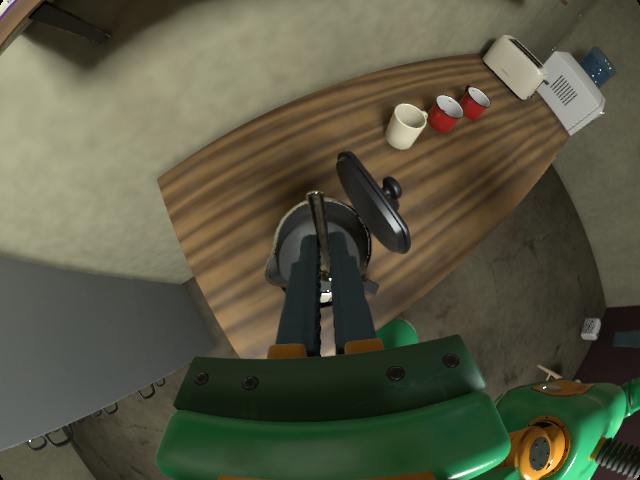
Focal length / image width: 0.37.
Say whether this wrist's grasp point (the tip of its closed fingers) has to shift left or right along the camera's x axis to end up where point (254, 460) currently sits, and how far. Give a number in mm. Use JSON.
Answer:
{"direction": "left", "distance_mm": 16}

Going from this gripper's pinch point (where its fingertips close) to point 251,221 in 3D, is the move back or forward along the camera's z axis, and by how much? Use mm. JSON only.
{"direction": "forward", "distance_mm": 338}

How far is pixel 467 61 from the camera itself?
2.249 ft

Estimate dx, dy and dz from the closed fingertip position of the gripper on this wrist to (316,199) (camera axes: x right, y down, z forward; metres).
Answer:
(-0.005, -0.024, -0.045)

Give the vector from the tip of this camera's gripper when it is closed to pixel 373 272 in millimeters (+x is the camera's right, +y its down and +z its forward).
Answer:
(110, 66, 324)

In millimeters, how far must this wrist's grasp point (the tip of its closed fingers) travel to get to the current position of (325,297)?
170

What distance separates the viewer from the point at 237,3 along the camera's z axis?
249 mm

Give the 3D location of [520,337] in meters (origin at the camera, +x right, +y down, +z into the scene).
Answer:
(1.601, 0.779, 1.324)

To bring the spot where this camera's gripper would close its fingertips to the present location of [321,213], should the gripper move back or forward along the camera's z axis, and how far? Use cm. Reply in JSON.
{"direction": "back", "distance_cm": 3.2}

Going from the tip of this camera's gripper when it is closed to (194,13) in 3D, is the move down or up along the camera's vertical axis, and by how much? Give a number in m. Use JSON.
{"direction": "up", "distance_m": 0.372}

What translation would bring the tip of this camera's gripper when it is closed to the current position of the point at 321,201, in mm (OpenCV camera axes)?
(-2, -23, -42)

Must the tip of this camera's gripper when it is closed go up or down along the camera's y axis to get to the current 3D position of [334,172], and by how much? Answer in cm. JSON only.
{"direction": "up", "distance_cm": 15.8}

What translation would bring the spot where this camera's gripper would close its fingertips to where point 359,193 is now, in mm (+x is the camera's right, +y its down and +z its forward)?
(34, -46, 52)

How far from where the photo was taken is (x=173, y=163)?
1.709ft

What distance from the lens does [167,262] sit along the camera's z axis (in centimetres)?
97.2

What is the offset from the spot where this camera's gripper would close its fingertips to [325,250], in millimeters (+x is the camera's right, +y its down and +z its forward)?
(1, 5, 0)

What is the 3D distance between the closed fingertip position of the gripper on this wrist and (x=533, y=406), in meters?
0.379

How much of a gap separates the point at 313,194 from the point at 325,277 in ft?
0.438
